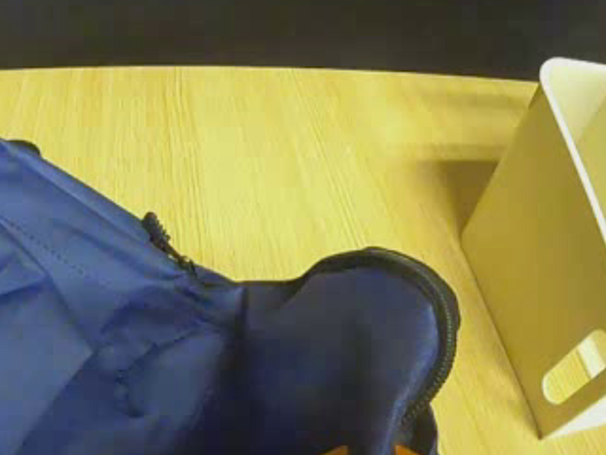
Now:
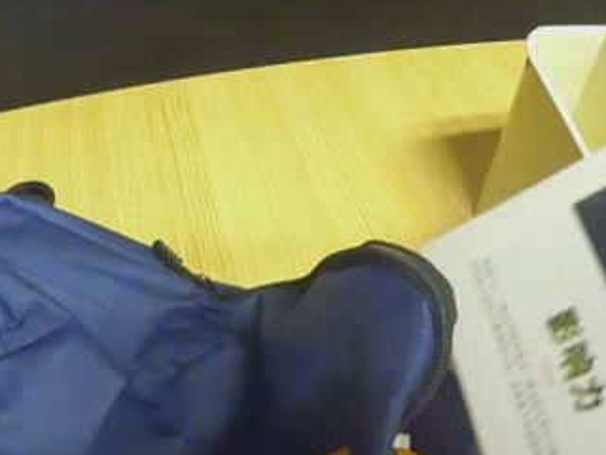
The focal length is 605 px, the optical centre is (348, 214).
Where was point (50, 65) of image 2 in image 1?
[61, 31]
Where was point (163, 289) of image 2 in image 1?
[145, 264]
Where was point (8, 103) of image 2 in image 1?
[10, 61]
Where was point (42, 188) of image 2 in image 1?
[32, 147]
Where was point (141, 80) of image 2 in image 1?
[147, 61]
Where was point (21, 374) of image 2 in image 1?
out of view
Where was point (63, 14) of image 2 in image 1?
out of view
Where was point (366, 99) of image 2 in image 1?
[366, 111]
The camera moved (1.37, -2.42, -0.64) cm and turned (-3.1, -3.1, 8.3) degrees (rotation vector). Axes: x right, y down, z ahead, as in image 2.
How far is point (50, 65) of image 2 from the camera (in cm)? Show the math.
Match in image 1: (61, 31)
Lens distortion: too large to triangulate
Depth by eye ~ 54.2 cm
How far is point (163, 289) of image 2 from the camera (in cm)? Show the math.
Match in image 1: (145, 264)
Lens distortion: too large to triangulate
Depth by eye ~ 36.2 cm
